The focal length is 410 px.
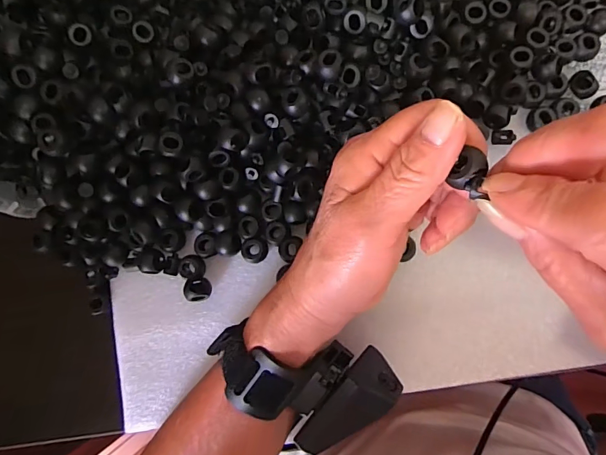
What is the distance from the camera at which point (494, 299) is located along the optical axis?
10.53 inches

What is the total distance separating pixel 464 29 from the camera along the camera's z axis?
0.244m

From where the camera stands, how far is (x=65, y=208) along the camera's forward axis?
10.99 inches

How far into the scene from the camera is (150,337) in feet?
0.959

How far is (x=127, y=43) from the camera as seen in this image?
0.281m

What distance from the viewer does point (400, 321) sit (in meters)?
0.273

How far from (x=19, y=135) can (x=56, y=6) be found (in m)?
0.091

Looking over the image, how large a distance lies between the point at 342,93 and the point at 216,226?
0.388ft

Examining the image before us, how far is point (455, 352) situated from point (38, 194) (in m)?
0.302

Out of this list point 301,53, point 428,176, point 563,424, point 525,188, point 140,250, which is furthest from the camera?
point 563,424

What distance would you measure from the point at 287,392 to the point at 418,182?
13.1 cm

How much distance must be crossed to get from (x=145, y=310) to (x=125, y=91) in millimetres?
147

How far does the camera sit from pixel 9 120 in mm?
262

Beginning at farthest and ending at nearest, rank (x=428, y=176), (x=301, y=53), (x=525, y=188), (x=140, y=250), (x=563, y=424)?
1. (x=563, y=424)
2. (x=140, y=250)
3. (x=301, y=53)
4. (x=428, y=176)
5. (x=525, y=188)

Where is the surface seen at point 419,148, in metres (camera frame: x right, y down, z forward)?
(0.046, -0.031, 0.159)

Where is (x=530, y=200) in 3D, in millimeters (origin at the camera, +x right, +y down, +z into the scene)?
(74, -9, 131)

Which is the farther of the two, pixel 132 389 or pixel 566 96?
pixel 132 389

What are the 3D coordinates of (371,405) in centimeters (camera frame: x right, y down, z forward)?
(3.8, 9.6, 22.8)

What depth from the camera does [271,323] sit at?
0.209m

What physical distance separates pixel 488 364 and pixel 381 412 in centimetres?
8.4

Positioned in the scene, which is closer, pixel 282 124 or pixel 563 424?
pixel 282 124

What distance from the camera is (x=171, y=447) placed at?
0.791ft
